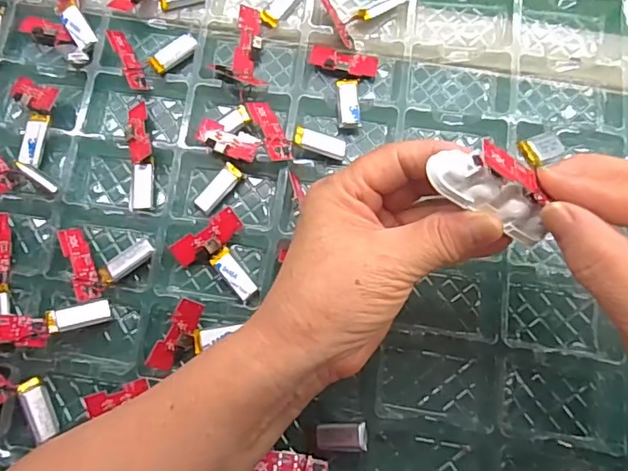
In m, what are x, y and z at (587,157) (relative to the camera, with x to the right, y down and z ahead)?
(0.116, -0.034, 0.228)

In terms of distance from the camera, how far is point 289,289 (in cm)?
23.2

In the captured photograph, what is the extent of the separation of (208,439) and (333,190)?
0.401 ft

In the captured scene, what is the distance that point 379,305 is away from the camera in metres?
0.23

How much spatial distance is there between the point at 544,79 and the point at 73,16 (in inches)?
12.06

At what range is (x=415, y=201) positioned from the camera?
0.862ft

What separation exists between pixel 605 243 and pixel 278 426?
16.0 cm

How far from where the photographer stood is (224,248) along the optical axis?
0.31 meters

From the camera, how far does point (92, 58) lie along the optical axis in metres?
0.32

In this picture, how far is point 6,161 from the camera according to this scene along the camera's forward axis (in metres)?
0.33

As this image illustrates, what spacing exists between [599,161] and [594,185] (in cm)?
2.6

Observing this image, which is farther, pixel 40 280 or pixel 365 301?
pixel 40 280

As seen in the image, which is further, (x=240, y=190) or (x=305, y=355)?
(x=240, y=190)

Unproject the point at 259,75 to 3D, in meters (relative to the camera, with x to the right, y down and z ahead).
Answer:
(-0.036, -0.106, 0.336)

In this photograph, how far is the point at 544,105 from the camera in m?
0.33

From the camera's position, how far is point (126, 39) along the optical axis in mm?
333

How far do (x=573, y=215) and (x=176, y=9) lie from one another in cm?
27.6

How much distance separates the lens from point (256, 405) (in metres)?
0.23

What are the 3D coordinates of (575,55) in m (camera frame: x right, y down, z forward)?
(0.167, -0.116, 0.335)

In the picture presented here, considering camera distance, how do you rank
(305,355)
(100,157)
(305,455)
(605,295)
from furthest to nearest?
(100,157) → (305,455) → (305,355) → (605,295)

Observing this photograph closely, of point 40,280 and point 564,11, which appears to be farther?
point 564,11

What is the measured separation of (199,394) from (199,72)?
19.2cm

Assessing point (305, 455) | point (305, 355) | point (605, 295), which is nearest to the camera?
point (605, 295)
